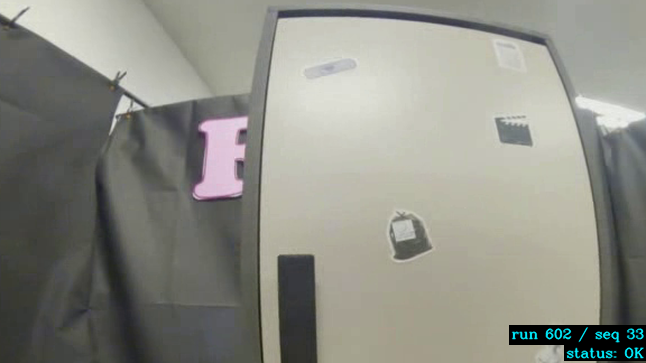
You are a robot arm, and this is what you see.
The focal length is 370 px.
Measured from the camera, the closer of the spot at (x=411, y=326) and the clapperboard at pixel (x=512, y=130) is the spot at (x=411, y=326).
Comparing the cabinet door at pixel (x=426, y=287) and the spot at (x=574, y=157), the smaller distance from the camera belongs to the cabinet door at pixel (x=426, y=287).
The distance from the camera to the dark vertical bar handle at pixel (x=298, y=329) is 30.1cm.
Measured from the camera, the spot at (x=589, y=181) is 36.7cm away.
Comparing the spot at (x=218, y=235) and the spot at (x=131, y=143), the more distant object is the spot at (x=131, y=143).
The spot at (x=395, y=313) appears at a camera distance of 31.0cm.
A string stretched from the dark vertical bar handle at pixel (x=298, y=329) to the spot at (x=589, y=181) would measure 40.4cm.
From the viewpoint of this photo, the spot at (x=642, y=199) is 85.8cm away.
